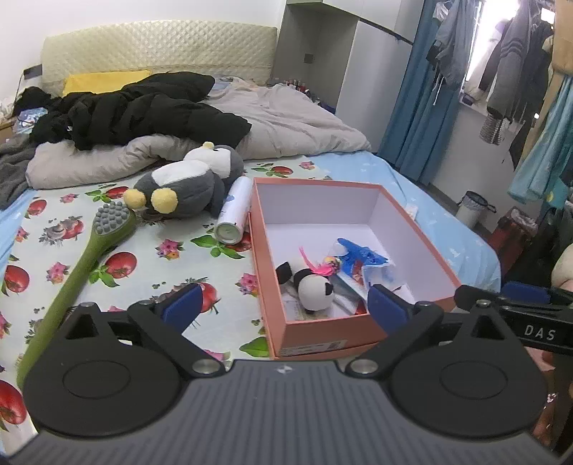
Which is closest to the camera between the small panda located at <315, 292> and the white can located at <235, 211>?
small panda
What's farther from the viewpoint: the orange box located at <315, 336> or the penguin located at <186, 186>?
penguin
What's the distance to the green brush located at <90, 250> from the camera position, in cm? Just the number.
41.1
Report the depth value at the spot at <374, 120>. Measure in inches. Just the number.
90.1
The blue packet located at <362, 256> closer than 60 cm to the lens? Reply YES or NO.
YES
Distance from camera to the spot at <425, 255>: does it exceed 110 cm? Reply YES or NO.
NO
